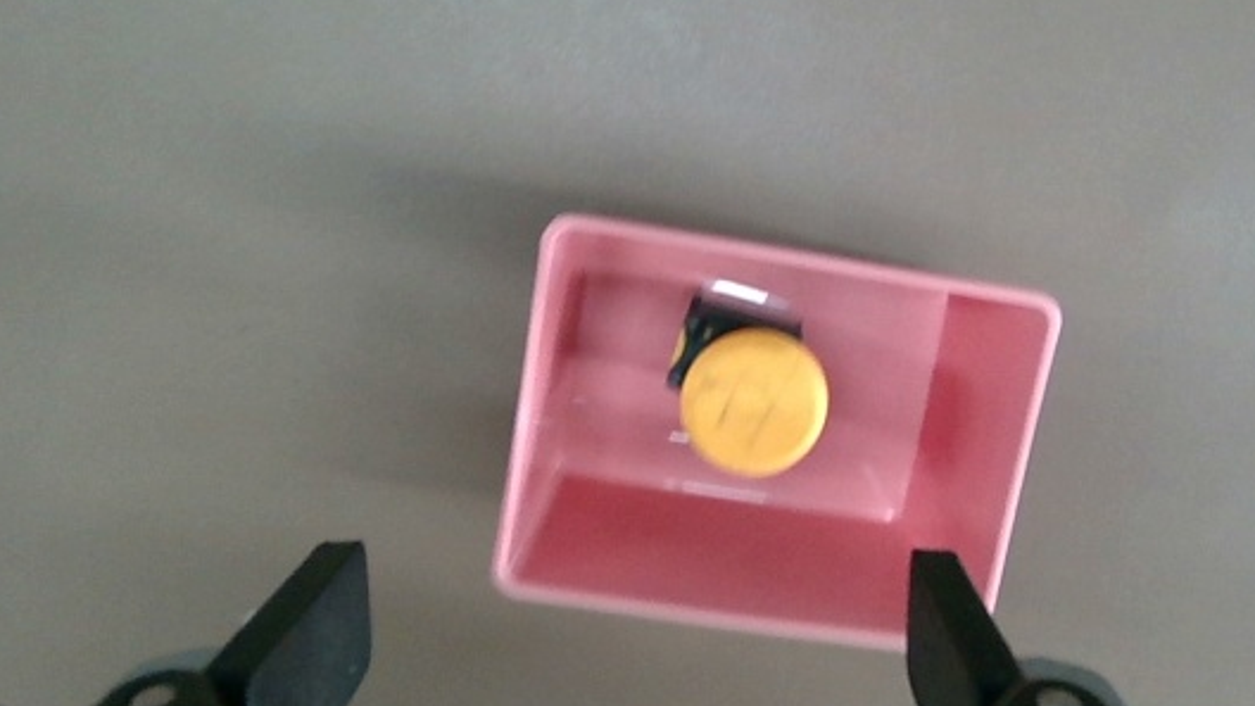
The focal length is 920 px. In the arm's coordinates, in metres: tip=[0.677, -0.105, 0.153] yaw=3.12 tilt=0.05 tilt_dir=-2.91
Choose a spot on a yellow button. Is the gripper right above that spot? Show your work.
Yellow button: pixel (749, 402)
Where the gripper would land: (647, 365)
Gap right in the image ≈ 0.027 m
Gap up in the image ≈ 0.010 m (measured parallel to the ground, though from here the point appears below the landing spot)
Image right, in the arm's axes = (cos(yaw), sin(yaw)) = (cos(3.12), sin(3.12)) = (-1.000, 0.022)
Image up, in the arm's axes = (-sin(yaw), cos(yaw)) = (-0.022, -1.000)
Move = gap right × image right + gap up × image up = 0.027 × (-1.000, 0.022) + 0.010 × (-0.022, -1.000) = (-0.027, -0.009) m
Goal = tip + move = (0.677, -0.105) + (-0.027, -0.009) = (0.650, -0.114) m
Distance to move = √((-0.027)² + (-0.009)²) = 0.028 m
Lined up (within 0.02 m)? 0.028 ≥ 0.02, so no
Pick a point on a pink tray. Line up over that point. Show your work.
Pink tray: pixel (726, 538)
Where the gripper would land: (647, 365)
Gap right in the image ≈ 0.025 m
Gap up in the image ≈ -0.054 m
Image right, in the arm's axes = (cos(yaw), sin(yaw)) = (cos(3.12), sin(3.12)) = (-1.000, 0.022)
Image up, in the arm's axes = (-sin(yaw), cos(yaw)) = (-0.022, -1.000)
Move = gap right × image right + gap up × image up = 0.025 × (-1.000, 0.022) + (-0.054) × (-0.022, -1.000) = (-0.024, 0.055) m
Goal = tip + move = (0.677, -0.105) + (-0.024, 0.055) = (0.653, -0.050) m
Distance to move = √((-0.024)² + 0.055²) = 0.060 m
Lined up before the move (within 0.02 m)? 0.060 ≥ 0.02, so no
